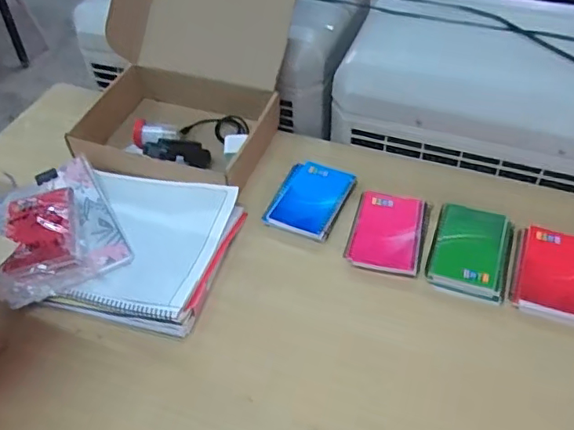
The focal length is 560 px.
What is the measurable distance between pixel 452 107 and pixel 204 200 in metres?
0.401

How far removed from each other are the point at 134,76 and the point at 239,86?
8.51 inches

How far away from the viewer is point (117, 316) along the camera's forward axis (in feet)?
2.288

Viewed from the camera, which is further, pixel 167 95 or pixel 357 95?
pixel 167 95

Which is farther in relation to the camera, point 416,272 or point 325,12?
point 325,12

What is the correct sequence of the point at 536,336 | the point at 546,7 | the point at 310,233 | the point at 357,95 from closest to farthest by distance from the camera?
the point at 536,336, the point at 310,233, the point at 357,95, the point at 546,7

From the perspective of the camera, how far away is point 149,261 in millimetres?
745

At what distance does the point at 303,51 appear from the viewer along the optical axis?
927 mm

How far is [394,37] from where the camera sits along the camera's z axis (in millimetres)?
944

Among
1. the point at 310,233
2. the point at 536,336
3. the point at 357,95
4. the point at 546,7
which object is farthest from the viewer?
the point at 546,7

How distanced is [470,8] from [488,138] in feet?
1.011

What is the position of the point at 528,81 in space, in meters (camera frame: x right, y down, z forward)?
(0.362, -0.200, 0.848)

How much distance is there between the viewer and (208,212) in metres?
0.789

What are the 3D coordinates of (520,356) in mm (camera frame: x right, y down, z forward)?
(290, 176, 700)

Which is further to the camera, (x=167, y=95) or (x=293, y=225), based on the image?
(x=167, y=95)

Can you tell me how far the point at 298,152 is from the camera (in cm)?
93.7

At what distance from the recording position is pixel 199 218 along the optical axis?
0.786 metres

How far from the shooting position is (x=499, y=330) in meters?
0.704

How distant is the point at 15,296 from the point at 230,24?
2.173 feet

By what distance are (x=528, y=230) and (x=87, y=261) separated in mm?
602

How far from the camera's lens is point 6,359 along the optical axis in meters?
0.662

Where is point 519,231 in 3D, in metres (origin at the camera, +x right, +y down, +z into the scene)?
(0.322, 0.023, 0.781)

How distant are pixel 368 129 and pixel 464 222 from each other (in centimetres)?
23.9
